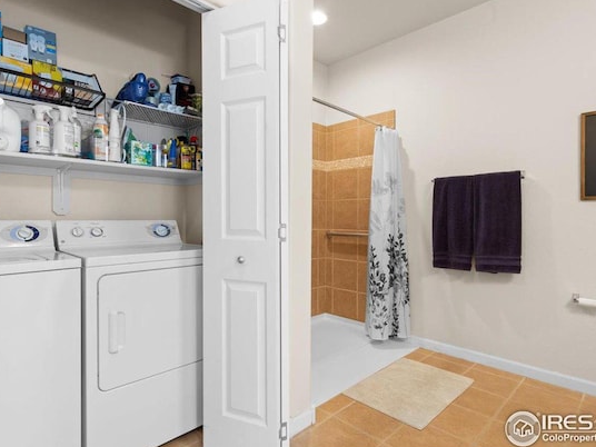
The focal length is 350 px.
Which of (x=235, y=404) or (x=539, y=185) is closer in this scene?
(x=235, y=404)

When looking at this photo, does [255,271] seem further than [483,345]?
No

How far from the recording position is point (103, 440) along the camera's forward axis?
54.9 inches

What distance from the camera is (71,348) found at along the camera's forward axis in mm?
1315

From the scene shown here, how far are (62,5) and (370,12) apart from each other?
6.57 feet

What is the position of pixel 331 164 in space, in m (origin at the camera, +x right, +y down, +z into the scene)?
(0.34, -0.60, 3.64)

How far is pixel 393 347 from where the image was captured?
113 inches

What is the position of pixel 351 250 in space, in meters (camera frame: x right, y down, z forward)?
(0.52, 0.27, 3.46)

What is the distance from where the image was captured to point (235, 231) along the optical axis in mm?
1515

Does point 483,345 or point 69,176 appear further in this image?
point 483,345

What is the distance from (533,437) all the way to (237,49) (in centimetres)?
226

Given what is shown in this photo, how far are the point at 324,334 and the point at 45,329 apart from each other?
2.36 m

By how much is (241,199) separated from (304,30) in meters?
0.95

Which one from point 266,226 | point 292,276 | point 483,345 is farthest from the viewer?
point 483,345

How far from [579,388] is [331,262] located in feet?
6.78

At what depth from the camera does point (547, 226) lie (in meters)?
2.30

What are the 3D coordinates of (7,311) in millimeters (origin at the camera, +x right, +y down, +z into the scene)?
(-997, 303, 1175)

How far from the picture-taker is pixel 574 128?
2.19m

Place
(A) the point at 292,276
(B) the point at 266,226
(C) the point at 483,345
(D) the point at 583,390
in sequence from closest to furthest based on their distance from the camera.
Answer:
1. (B) the point at 266,226
2. (A) the point at 292,276
3. (D) the point at 583,390
4. (C) the point at 483,345

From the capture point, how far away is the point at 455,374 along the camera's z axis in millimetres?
2381

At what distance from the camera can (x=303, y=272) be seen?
1802 millimetres

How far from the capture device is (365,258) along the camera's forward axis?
132 inches

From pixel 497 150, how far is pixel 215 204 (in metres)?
2.01
